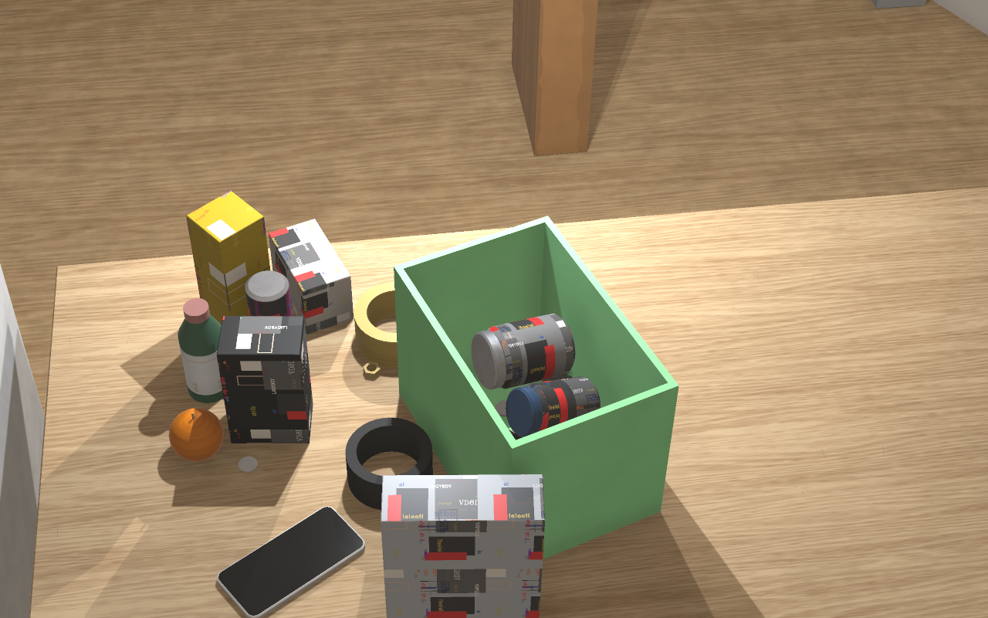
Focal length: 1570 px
Need depth of the jar at (x=522, y=351) from the camera.
Answer:
Estimated at 179 cm.
What depth does the camera see the phone at (x=290, y=562) at?
Answer:
About 177 cm.
Please tell me the depth of the nut at (x=370, y=367) as seen from the camera.
Answer:
Roughly 198 cm from the viewpoint.
Is it the case that the spot at (x=411, y=0) lies farther from the camera than the spot at (x=380, y=282)? Reply YES or NO.
Answer:
YES
Please report the distance between the lens and the spot at (x=601, y=535).
Answer:
Around 181 cm.
what's the real distance the jar at (x=522, y=351) to the nut at (x=370, y=367)
Answer:
Estimated: 27 cm.
Is the distance from the camera to the spot at (x=502, y=610) smaller than the distance from the camera to the spot at (x=125, y=314)? Reply YES or NO.
Answer:
YES
